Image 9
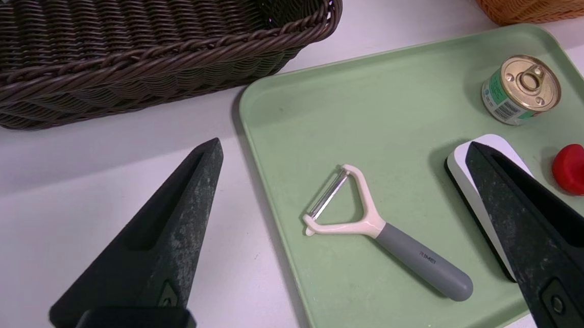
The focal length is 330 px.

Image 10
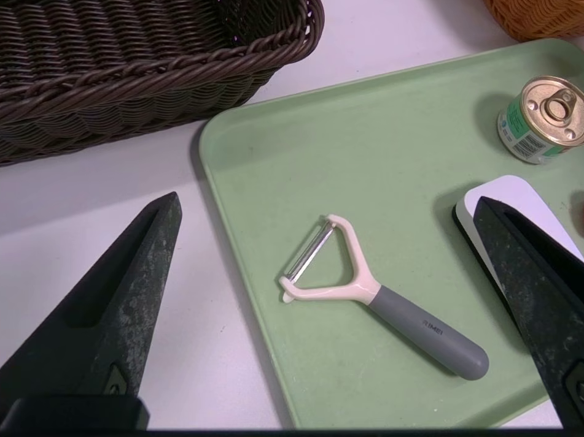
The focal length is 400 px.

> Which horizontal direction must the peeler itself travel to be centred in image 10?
left
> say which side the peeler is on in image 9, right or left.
right
